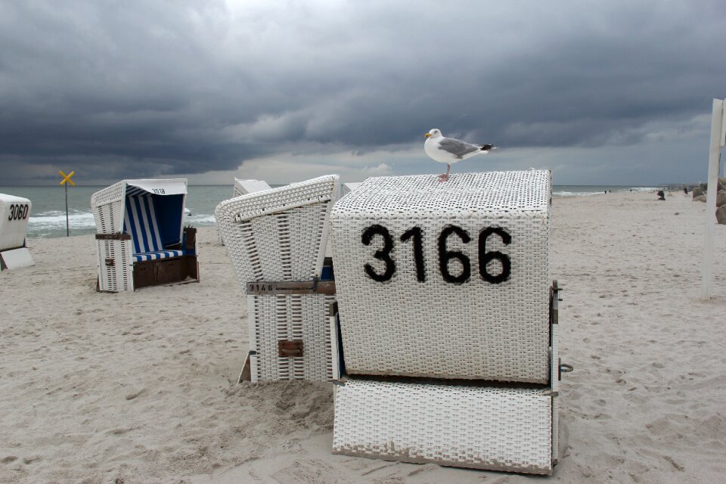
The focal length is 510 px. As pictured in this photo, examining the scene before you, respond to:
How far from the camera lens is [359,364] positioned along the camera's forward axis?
297cm

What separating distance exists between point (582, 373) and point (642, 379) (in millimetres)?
426

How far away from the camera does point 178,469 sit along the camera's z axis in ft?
9.14

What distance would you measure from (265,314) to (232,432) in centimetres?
83

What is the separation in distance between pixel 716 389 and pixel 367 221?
2.97 metres

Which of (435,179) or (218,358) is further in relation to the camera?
(218,358)

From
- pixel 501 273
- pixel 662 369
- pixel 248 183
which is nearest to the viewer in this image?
pixel 501 273

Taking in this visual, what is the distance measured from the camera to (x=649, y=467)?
8.92 ft

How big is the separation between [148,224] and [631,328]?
288 inches

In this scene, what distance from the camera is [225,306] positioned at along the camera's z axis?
686 centimetres

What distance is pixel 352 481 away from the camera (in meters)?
2.60

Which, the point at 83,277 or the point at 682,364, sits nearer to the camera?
the point at 682,364

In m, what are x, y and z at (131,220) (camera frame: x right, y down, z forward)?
(-3.75, -0.35, 8.33)

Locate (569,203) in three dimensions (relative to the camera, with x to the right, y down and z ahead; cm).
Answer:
(1387, -256, 3444)

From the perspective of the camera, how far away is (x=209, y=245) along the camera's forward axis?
49.4 feet

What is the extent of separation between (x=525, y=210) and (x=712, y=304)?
4.94 meters

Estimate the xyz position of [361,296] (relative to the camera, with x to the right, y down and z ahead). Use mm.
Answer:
(-10, 298, 2826)

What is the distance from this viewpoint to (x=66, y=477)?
2727mm

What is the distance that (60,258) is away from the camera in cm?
1231

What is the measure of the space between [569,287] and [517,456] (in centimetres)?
534

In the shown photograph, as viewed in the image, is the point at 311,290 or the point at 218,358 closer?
the point at 311,290

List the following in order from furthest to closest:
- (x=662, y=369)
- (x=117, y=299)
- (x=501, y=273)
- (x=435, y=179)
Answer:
(x=117, y=299) > (x=662, y=369) > (x=435, y=179) > (x=501, y=273)

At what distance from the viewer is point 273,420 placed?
10.9 feet
